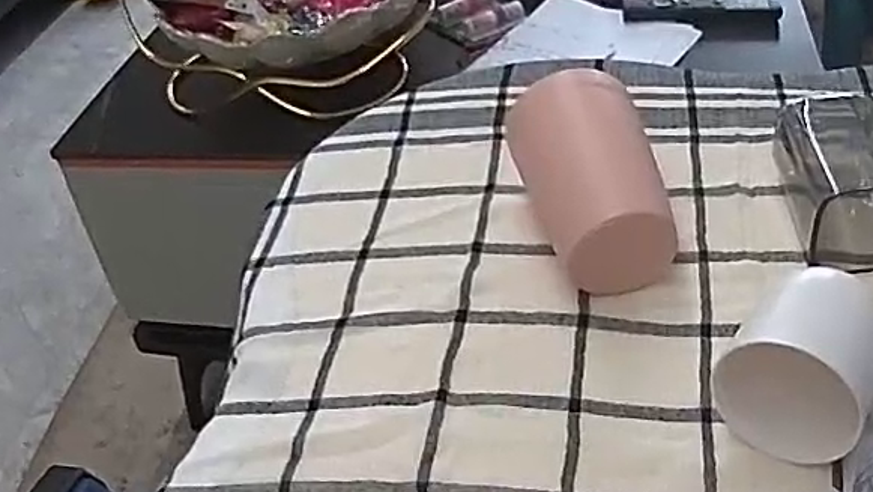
Would the right arm have the shorter reach to the pink cup @ x=579, y=145, if arms stood at the photo's left and right edges?
Answer: Yes.
Starting a slow downward pan at the top of the picture, which would a viewer see before the other: the white cup @ x=795, y=382 or the pink cup @ x=579, y=145?
Answer: The pink cup.
If the pink cup @ x=579, y=145 were stacked directly on top of the white cup @ x=795, y=382, which way would the pink cup @ x=579, y=145 have to shift sideways in the image: left or right?
Answer: Right.
If the photo is revealed on screen with an upward wipe, which of the pink cup @ x=579, y=145 or the white cup @ x=795, y=382 shows up first?
Answer: The white cup.
